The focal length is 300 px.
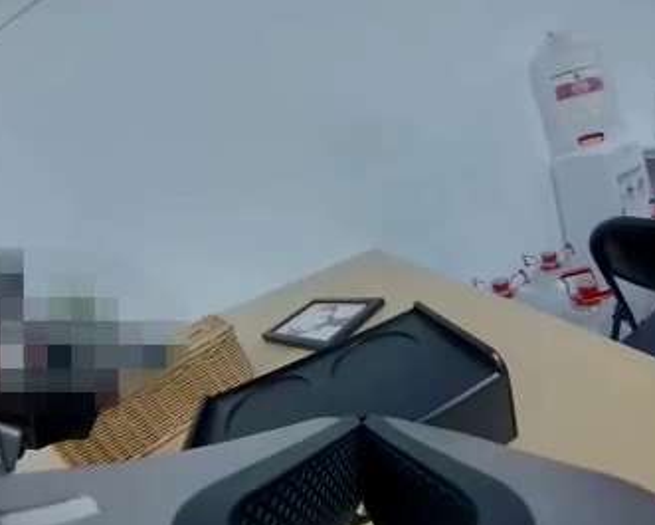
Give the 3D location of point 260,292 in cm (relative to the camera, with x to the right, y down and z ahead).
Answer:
(-21.9, 9.5, 96.4)

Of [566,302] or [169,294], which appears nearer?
[566,302]

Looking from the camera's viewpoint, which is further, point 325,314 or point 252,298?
point 252,298

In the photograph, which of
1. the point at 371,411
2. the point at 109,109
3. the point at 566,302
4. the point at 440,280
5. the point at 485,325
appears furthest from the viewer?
the point at 109,109

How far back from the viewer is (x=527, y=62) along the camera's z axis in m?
0.968

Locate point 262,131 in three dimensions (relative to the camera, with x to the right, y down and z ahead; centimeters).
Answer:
(-20.8, -40.5, 89.5)

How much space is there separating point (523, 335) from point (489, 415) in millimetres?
159

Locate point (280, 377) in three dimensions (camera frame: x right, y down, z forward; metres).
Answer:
(-0.048, 0.113, 0.283)

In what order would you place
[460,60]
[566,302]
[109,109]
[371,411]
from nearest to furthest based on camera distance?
[371,411], [566,302], [109,109], [460,60]

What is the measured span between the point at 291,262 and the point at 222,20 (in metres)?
0.832

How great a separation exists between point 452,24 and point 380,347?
4.121 ft

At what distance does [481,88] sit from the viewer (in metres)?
0.964

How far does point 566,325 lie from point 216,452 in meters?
0.350

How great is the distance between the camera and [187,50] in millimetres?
817

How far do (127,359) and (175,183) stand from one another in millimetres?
856

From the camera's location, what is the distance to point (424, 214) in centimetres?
101.0

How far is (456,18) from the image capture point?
2.985ft

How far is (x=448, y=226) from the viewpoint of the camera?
1.026 metres

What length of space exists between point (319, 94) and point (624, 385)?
3.334ft

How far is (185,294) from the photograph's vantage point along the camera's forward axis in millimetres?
932

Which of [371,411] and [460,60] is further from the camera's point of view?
[460,60]

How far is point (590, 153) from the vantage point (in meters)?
0.842

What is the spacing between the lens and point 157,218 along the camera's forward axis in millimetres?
886
